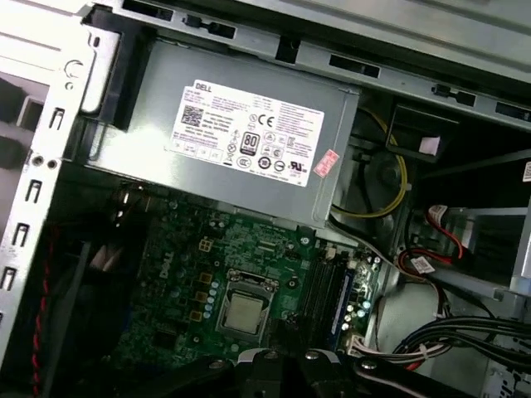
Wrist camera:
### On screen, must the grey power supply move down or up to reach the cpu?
down

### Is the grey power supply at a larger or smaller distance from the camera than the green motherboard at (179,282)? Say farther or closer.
closer

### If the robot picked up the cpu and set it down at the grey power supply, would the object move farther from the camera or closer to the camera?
closer

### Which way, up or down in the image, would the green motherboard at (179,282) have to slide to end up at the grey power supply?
up

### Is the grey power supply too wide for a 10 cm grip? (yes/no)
No

